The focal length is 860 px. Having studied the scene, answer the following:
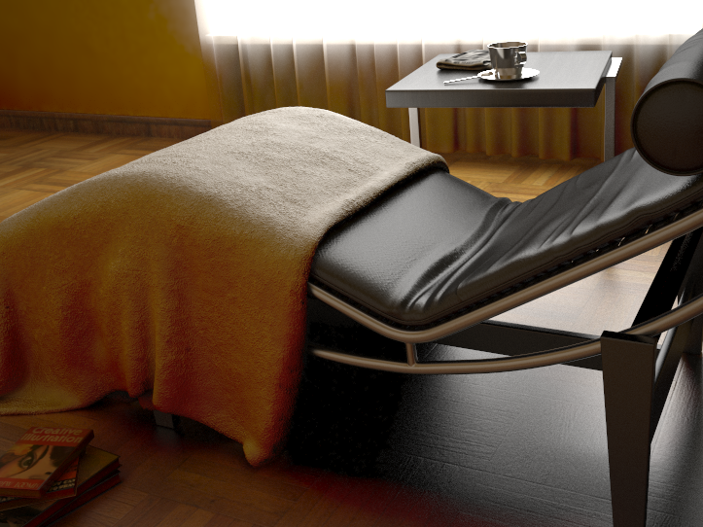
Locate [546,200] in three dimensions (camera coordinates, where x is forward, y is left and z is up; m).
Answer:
(1.65, -0.38, 0.12)

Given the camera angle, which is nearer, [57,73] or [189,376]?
[189,376]

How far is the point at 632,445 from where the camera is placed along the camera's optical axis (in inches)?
48.6

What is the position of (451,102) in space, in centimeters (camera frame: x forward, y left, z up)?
(201, -24, 38)

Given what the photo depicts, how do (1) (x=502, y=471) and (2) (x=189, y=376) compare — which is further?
(2) (x=189, y=376)

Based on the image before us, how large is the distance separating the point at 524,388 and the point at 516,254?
1.70ft

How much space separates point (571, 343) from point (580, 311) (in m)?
0.46

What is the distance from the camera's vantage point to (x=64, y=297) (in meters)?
1.73

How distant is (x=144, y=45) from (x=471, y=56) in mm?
2107

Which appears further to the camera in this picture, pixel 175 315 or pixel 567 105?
pixel 567 105

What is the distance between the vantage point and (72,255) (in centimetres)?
168

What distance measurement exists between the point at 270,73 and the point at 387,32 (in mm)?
588

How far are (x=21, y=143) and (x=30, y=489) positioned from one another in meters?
3.09

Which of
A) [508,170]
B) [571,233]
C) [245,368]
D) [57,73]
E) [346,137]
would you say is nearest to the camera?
[571,233]

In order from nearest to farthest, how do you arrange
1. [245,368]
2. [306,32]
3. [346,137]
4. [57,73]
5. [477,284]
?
[477,284]
[245,368]
[346,137]
[306,32]
[57,73]

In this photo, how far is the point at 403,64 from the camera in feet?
10.5

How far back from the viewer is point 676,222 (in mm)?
1108

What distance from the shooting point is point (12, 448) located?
1.57 meters

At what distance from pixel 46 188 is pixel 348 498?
2.38m

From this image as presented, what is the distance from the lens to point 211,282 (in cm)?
152

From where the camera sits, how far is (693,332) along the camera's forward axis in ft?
5.79

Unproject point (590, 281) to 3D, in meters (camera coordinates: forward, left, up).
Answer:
(2.17, -0.61, -0.05)

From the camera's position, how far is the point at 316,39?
11.1 ft
